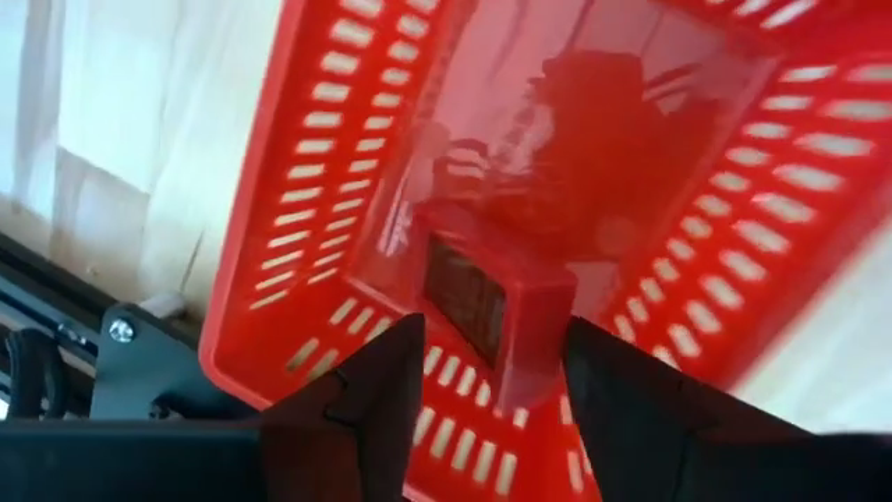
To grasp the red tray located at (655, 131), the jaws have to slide right.
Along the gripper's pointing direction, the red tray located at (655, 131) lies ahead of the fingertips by 0.04 m.
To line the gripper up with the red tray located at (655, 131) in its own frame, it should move 0.05 m to the right and 0.04 m up.
